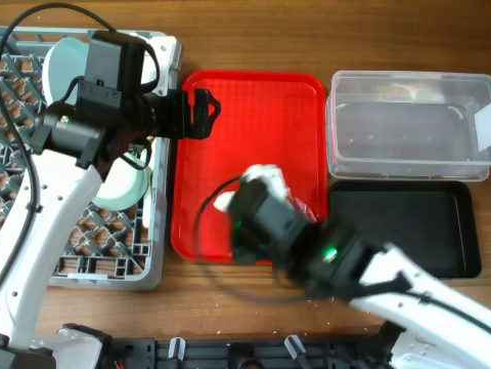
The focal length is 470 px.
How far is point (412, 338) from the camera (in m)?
0.653
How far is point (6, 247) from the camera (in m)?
0.417
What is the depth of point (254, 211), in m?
0.500
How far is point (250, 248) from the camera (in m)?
0.631
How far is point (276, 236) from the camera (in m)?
0.511
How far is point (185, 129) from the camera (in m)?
0.614
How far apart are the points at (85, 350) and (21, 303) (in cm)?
26.0
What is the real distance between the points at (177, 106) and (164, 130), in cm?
4.1
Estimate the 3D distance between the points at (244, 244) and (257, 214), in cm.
14.4
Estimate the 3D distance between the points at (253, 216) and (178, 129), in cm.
18.1
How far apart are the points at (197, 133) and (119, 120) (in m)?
0.150
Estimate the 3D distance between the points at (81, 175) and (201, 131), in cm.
21.4
